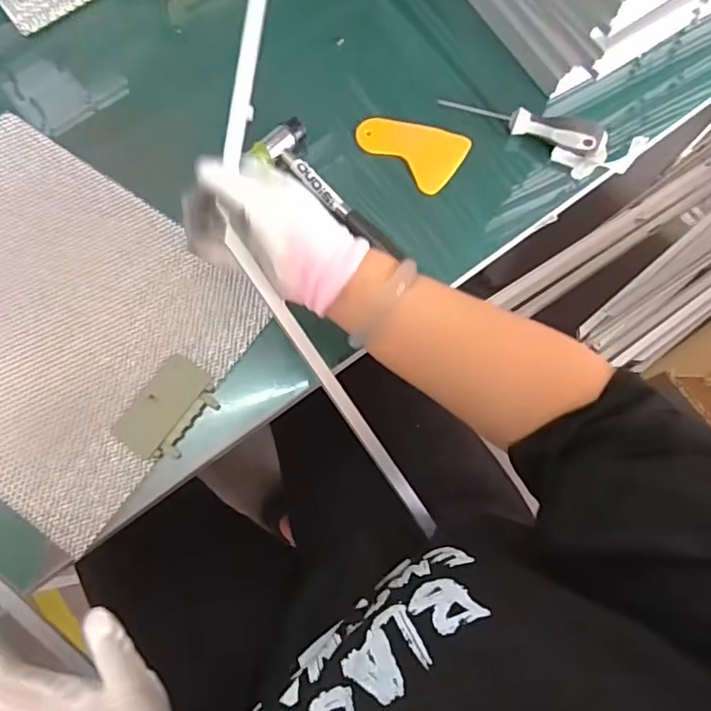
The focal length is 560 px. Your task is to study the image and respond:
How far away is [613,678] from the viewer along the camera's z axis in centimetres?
22.1

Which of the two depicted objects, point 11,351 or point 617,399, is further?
point 11,351

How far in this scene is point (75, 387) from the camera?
0.472 m

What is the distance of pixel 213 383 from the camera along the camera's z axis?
479 millimetres

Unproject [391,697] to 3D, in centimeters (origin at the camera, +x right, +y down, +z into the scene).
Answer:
(1.7, 16.6, 26.4)

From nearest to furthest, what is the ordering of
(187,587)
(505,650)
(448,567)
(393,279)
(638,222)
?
(505,650) → (448,567) → (393,279) → (187,587) → (638,222)

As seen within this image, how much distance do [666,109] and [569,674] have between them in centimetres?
68.5

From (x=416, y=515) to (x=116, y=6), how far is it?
24.09 inches

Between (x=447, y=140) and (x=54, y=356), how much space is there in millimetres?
411

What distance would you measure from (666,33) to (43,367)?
644 mm

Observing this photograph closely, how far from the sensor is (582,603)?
0.257 meters

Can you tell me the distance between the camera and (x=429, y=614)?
28.3 centimetres

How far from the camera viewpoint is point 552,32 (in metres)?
0.540

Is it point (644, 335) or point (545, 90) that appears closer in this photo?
point (545, 90)

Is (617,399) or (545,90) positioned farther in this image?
(545,90)

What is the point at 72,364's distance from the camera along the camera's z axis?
0.477 m

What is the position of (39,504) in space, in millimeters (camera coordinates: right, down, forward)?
(-256, 121, 436)

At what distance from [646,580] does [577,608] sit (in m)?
0.032

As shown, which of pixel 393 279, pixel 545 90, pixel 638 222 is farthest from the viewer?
pixel 638 222

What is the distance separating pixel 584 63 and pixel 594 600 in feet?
1.531

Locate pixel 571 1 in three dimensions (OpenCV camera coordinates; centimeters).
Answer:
(18.1, -29.7, 50.7)

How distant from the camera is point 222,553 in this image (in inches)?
26.84

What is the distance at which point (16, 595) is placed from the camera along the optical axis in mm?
362
